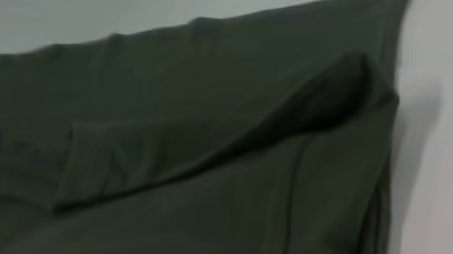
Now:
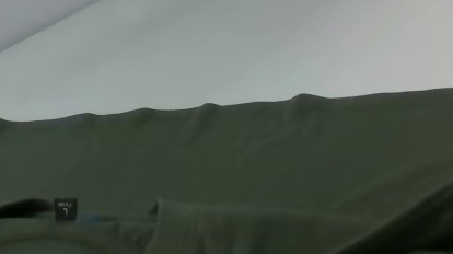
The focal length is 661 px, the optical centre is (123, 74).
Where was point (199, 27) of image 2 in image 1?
[13, 26]
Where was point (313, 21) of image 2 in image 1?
[131, 15]
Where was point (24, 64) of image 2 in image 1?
out of view
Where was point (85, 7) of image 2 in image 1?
out of view
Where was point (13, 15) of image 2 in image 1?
out of view
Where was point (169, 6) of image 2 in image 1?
out of view
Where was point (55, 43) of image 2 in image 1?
out of view
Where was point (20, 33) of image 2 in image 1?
out of view
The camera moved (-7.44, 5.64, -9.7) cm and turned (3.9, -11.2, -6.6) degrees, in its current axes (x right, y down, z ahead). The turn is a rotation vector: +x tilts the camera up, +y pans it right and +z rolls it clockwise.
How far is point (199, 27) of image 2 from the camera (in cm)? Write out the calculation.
Same point in image 1: (13, 26)
Lens distortion: small
With the camera's turn undone = (13, 26) rotated by (-3.9, 11.2, 6.6) degrees = (147, 67)
Shift in x = 147 - 199 = -52 px
Pixels from centre = 147 - 123 = 24 px
Depth = (focal length * move right - pixels from centre * move ahead) / shift = (661 * (-7.44) - 24 * (-9.7)) / (-52) = (-4917.84 - (-232.8)) / (-52) = -4685.04 / (-52) = 90.1 cm
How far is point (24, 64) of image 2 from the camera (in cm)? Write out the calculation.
Same point in image 1: out of view, so can't triangulate
Depth ~ 102.4 cm
